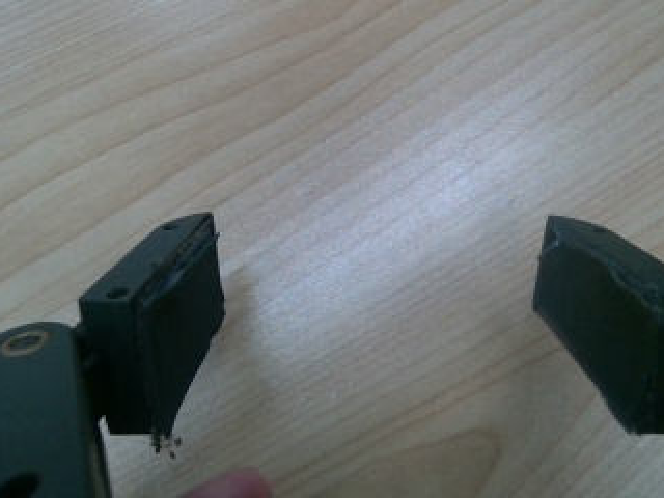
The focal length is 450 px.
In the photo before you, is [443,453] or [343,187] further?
[343,187]

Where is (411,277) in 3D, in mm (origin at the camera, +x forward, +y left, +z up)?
(115, -21, -7)

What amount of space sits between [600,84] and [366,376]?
0.368 feet

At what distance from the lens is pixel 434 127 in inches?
5.06

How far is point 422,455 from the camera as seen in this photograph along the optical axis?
10.1 cm

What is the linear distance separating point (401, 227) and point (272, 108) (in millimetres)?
51

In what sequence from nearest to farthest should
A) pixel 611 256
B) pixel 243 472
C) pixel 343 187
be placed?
pixel 611 256 < pixel 243 472 < pixel 343 187

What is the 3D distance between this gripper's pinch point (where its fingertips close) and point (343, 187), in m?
0.02

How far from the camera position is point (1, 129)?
0.13 meters

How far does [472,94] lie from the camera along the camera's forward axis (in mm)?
132

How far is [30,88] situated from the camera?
13.4cm

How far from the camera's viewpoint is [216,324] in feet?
0.35

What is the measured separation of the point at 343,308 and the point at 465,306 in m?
0.03

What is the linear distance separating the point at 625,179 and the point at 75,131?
15.6 cm

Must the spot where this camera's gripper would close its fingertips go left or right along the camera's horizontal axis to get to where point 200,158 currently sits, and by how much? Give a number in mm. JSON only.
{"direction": "left", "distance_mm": 46}

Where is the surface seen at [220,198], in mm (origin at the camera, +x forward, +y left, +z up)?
(122, 30, 14)

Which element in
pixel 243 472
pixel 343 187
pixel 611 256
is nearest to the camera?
pixel 611 256

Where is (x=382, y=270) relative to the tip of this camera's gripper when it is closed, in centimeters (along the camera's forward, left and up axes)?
(0.8, -0.4, -1.0)

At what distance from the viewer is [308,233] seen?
0.390 ft

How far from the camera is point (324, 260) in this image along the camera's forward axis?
0.12 m

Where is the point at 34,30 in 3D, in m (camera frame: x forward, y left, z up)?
(0.141, 0.091, 0.067)

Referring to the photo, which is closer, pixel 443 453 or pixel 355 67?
pixel 443 453

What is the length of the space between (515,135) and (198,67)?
0.10m

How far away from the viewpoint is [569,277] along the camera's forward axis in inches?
3.44

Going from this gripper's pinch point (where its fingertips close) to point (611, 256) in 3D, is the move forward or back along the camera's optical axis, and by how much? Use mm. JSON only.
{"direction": "back", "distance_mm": 30}

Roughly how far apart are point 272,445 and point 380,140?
8.4cm

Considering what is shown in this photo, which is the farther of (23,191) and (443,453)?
(23,191)
